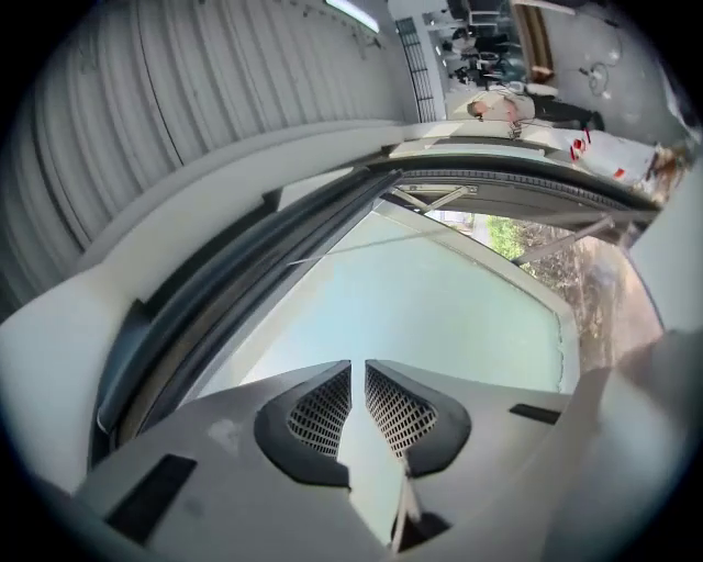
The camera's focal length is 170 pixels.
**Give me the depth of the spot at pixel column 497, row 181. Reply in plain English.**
From the viewpoint of this photo, the spot at pixel column 497, row 181 is 28.0 centimeters away.

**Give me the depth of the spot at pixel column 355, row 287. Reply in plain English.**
From the viewpoint of this photo, the spot at pixel column 355, row 287 is 33.4 centimeters away.

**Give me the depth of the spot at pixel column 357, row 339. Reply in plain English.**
From the viewpoint of this photo, the spot at pixel column 357, row 339 is 27.4 centimeters away.

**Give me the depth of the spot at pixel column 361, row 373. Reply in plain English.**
From the viewpoint of this photo, the spot at pixel column 361, row 373 is 24.1 centimeters away.

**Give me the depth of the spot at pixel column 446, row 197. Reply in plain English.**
From the viewpoint of this photo, the spot at pixel column 446, row 197 is 38.7 centimeters away.

